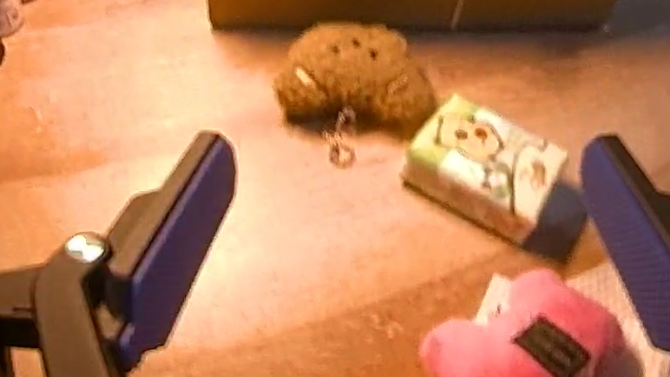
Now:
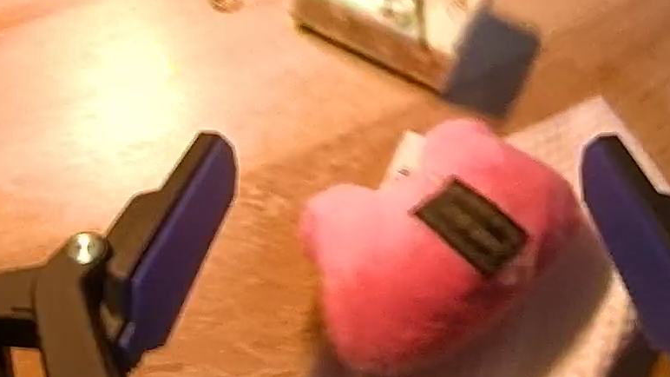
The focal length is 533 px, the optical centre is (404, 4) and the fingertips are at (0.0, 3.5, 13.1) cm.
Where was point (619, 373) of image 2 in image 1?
out of view
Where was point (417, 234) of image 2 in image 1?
[516, 354]
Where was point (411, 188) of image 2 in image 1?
[508, 322]
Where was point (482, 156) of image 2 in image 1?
[558, 300]
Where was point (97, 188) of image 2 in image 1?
[238, 309]
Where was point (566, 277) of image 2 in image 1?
out of view
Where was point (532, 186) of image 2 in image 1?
[593, 321]
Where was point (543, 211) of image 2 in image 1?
[600, 339]
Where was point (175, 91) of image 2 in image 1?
[302, 233]
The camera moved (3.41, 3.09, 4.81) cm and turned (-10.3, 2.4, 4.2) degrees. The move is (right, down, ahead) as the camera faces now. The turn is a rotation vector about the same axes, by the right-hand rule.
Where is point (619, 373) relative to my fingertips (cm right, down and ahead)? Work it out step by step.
Match in image 1: out of view, so can't triangulate
Depth ≈ 12.1 cm
Right of the camera ≈ 6.4 cm
Down from the camera ≈ 11.0 cm
From the fingertips = (right, down, depth) - fingertips = (6.4, 11.0, 12.1) - (0.0, 3.5, 13.1) = (6.4, 7.5, -1.0) cm
Between the fingers? no
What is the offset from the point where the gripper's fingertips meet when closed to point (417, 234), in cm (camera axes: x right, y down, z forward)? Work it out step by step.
Match in image 1: (516, 354)
Lens distortion: too large to triangulate
Depth ≈ 11.4 cm
Right of the camera ≈ 0.3 cm
Down from the camera ≈ 5.2 cm
From the fingertips = (right, down, depth) - fingertips = (0.3, 5.2, 11.4) - (0.0, 3.5, 13.1) = (0.3, 1.7, -1.7) cm
Between the fingers? maybe
